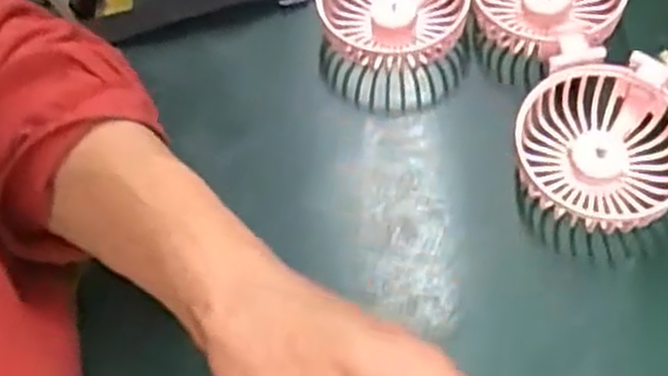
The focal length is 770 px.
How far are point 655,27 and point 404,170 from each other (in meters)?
0.182

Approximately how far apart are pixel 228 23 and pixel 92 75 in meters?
0.160

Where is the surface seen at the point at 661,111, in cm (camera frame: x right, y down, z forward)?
(17.5, -4.1, 40.5)

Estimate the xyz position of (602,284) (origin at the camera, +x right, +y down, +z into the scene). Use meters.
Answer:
(0.137, 0.049, 0.393)

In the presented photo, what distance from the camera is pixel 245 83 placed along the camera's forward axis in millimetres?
460

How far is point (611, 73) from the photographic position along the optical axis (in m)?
0.402

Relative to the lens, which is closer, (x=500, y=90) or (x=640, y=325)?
(x=640, y=325)

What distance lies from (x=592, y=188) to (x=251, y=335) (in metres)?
0.228

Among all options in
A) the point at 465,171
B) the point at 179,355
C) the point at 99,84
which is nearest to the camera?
the point at 99,84

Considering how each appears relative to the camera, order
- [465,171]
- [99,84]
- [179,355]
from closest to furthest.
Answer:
1. [99,84]
2. [179,355]
3. [465,171]

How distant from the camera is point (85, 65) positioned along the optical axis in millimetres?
346

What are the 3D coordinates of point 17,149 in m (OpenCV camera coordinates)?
(-0.135, -0.017, 0.335)

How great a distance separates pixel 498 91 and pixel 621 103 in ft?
0.236

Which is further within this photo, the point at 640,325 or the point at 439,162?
the point at 439,162

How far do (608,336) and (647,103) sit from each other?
125mm

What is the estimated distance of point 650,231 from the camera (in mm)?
392

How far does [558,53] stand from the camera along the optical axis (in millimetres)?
412

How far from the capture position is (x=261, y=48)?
1.574ft

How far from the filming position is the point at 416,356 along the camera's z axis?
0.819 ft

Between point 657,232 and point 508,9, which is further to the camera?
point 508,9

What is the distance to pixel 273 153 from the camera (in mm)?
435

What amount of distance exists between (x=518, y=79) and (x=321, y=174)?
0.132 m

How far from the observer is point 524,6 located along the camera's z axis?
1.483 ft
